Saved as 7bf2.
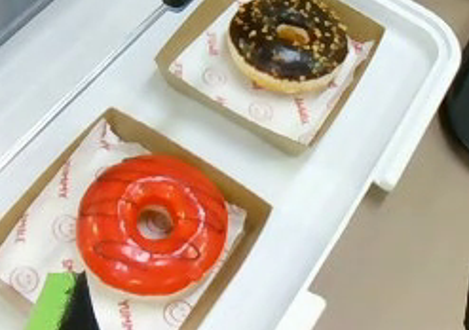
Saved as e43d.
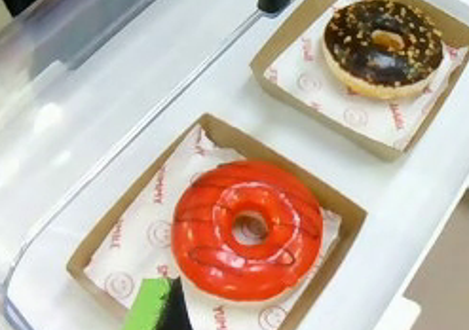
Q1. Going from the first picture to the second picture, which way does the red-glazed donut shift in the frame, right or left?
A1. Right.

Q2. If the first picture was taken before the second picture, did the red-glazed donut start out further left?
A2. Yes.

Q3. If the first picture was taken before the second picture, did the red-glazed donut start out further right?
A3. No.

